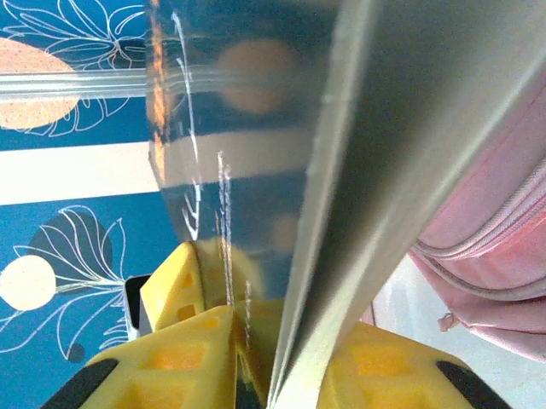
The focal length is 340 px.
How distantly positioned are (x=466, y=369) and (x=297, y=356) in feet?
0.10

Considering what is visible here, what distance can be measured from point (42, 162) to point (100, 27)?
29.0 cm

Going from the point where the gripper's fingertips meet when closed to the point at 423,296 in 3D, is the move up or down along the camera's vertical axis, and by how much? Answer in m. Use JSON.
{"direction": "down", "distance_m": 0.054}

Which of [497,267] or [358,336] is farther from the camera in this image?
[497,267]

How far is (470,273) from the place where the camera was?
180mm

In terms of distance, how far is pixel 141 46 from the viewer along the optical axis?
60.5cm

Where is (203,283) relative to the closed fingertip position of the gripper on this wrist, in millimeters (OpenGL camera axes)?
(-31, -1, -51)

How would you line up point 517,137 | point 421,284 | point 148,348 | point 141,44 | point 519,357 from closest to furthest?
1. point 148,348
2. point 517,137
3. point 519,357
4. point 421,284
5. point 141,44

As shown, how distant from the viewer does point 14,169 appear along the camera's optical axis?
0.64 metres

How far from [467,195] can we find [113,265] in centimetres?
64.8

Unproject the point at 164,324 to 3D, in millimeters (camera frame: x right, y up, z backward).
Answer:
(-44, -49, -136)

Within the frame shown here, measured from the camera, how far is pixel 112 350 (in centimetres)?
6.8

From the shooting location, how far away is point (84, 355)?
24.58 inches

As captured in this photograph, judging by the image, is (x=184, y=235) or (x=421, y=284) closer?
(x=184, y=235)

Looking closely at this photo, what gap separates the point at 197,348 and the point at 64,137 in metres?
0.74

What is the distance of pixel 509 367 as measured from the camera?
0.731ft

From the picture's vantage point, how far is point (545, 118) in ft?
0.40

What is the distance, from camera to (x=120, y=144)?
68.6 centimetres

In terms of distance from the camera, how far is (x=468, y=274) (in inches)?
7.11

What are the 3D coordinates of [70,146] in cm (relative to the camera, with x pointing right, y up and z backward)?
(-40.4, 11.6, -66.8)

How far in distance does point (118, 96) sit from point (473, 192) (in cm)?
71.2

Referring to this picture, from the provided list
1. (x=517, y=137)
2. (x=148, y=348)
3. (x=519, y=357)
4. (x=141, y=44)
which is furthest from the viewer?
(x=141, y=44)

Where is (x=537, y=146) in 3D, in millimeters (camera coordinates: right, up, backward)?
(101, 22, -127)

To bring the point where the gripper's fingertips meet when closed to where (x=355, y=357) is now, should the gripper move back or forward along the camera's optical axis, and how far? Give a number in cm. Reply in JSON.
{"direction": "back", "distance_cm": 2.6}

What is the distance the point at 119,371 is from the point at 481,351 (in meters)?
0.27

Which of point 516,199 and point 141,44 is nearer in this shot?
point 516,199

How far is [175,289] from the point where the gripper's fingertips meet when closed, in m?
0.06
